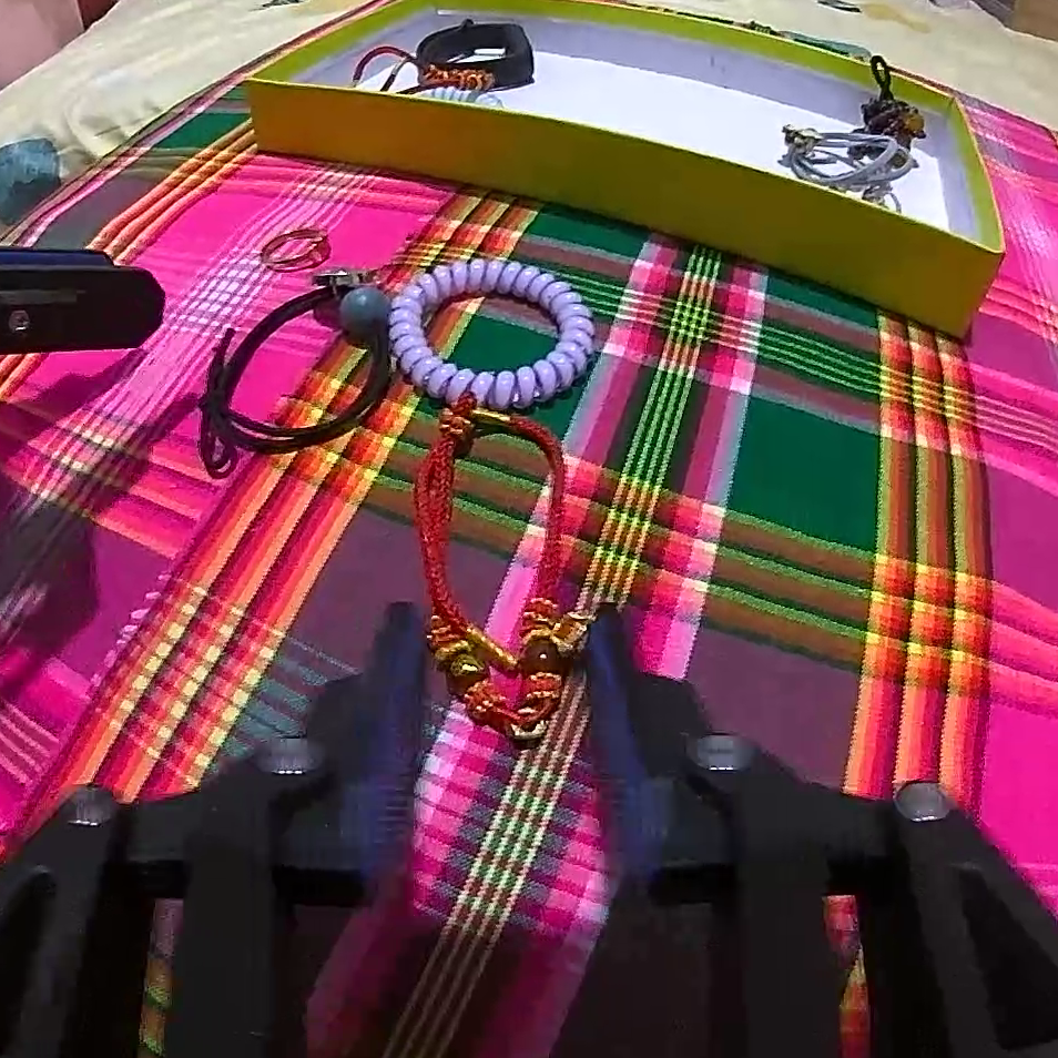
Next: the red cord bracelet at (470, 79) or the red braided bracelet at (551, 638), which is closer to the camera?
red braided bracelet
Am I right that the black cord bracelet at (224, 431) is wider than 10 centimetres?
No
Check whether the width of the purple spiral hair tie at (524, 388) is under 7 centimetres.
Yes
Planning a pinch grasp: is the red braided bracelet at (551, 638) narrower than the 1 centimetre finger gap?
No
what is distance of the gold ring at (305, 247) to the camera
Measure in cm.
20.6
